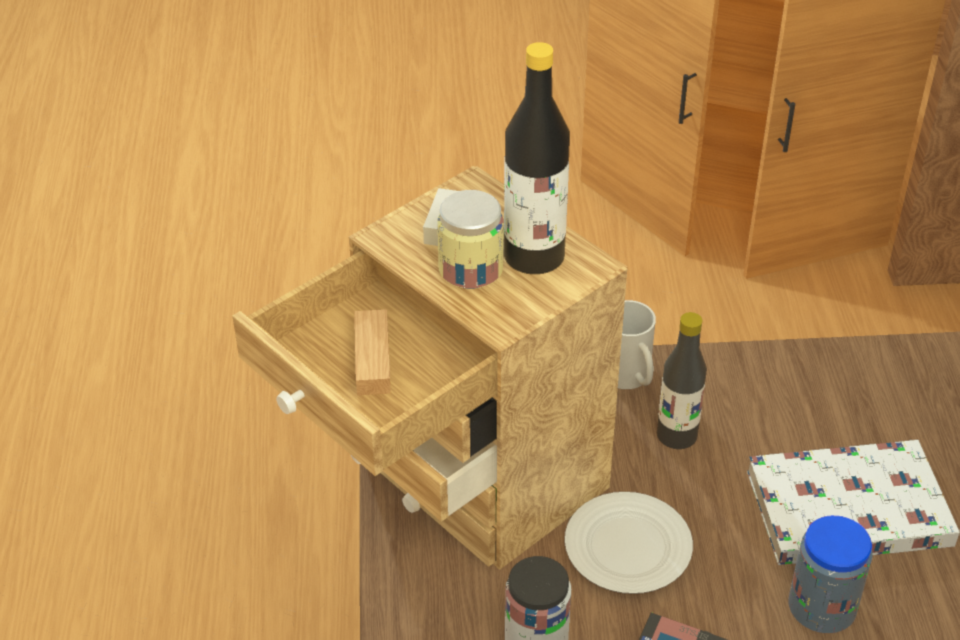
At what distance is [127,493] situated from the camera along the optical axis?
120.99 inches

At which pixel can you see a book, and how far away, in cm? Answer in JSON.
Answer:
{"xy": [856, 491], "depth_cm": 213.5}

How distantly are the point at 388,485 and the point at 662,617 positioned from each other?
460 millimetres

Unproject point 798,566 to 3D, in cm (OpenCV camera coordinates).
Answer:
(40.6, 31.4, 196.4)

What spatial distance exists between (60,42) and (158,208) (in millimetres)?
815

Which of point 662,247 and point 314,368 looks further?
point 662,247

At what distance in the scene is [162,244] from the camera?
3625mm

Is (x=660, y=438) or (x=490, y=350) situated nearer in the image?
(x=490, y=350)

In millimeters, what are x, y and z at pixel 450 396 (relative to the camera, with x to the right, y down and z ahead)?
(-34, 89, 1788)

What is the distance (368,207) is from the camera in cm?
372.1

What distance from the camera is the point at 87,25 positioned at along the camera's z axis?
4307mm

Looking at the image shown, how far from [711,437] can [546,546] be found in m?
0.318

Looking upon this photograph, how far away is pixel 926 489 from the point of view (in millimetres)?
2137

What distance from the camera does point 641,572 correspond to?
6.787ft

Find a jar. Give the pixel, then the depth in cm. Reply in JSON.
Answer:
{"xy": [830, 574], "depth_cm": 191.6}

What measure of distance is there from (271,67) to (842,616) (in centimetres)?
263.4

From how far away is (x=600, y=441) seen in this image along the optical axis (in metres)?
2.088

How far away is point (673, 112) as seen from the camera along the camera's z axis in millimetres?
3376

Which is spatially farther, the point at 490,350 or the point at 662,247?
the point at 662,247
